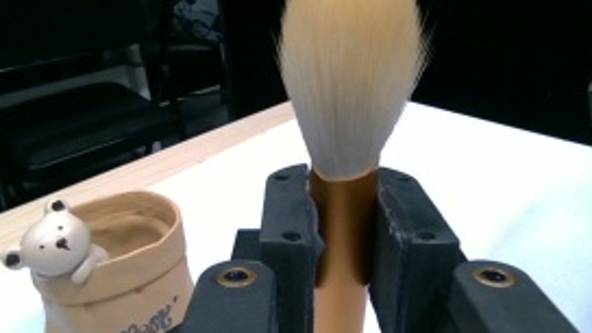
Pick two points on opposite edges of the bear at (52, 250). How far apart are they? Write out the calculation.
Physical size ≈ 3.1 cm
Edges: (31, 229), (84, 282)
Apparent size = √((84 - 31)² + (282 - 229)²) = 75 px
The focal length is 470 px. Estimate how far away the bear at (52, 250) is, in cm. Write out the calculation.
Depth = focal length × physical size / apparent size = 470 × 3.1 / 75 = 19.4 cm
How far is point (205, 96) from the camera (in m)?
2.550
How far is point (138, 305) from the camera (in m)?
0.231
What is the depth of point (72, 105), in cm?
125.4
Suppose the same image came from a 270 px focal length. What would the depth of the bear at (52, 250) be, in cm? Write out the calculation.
Depth = focal length × physical size / apparent size = 270 × 3.1 / 75 = 11.2 cm
